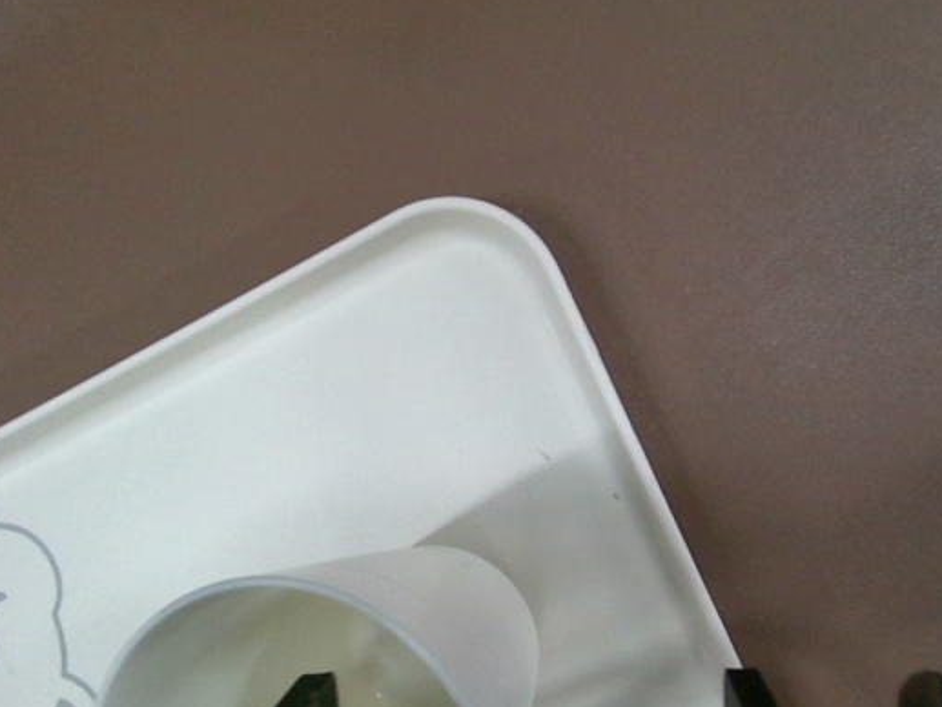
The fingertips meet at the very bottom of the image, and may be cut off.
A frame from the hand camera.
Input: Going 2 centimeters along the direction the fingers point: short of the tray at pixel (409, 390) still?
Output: yes
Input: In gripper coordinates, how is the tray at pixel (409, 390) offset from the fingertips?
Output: 3.7 centimeters to the left, 6.6 centimeters up, 4.8 centimeters forward
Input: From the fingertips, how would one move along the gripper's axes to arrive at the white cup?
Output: 1.8 centimeters to the left, 2.6 centimeters up, 3.1 centimeters back
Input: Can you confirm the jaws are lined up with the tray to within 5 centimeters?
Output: no
